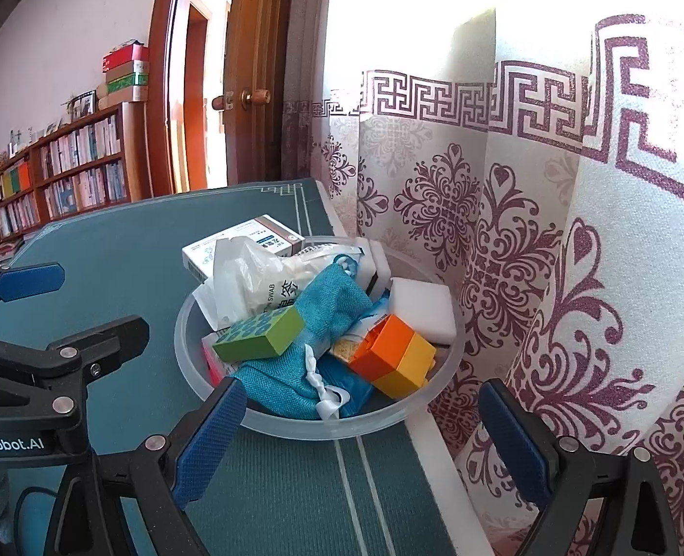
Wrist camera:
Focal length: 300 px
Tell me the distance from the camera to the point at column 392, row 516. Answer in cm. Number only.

12.5

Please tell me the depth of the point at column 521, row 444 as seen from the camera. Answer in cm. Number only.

6.6

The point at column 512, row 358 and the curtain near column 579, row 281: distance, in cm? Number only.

15.4

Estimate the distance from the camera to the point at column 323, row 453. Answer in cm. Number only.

16.2

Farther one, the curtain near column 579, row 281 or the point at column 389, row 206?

point at column 389, row 206

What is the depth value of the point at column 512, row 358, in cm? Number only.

20.2

